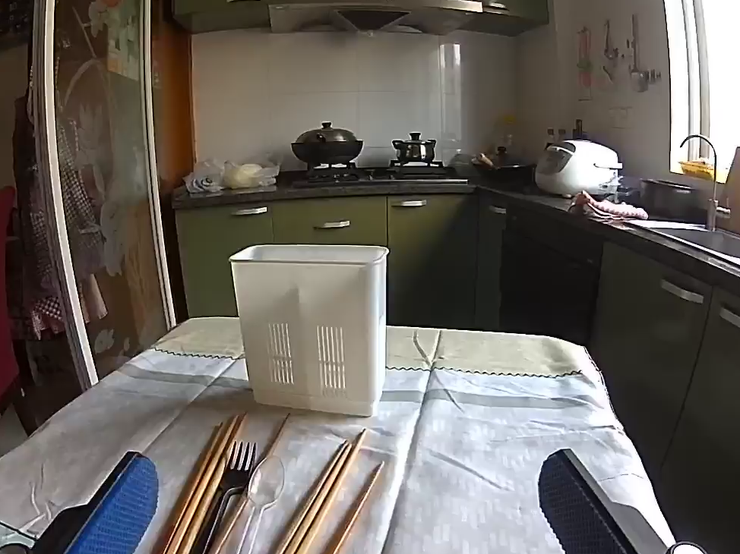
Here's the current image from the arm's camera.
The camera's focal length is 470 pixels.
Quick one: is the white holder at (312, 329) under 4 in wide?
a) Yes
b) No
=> b
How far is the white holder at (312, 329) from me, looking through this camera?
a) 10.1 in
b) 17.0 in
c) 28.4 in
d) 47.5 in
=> b
